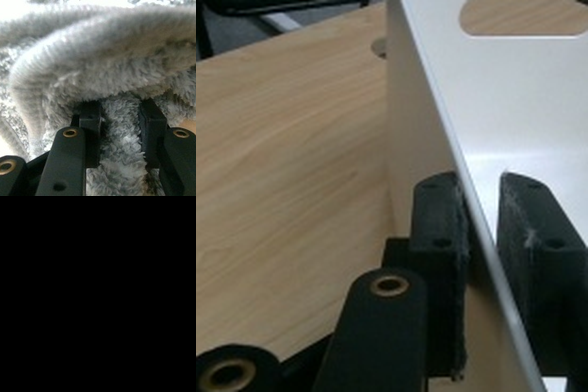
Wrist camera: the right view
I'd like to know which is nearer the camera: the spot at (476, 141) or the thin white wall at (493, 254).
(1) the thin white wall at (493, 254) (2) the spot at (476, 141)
1
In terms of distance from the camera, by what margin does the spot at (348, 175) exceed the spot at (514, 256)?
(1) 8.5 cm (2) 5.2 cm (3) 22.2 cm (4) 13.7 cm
3
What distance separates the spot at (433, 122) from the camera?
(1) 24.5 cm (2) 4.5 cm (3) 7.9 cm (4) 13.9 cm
4
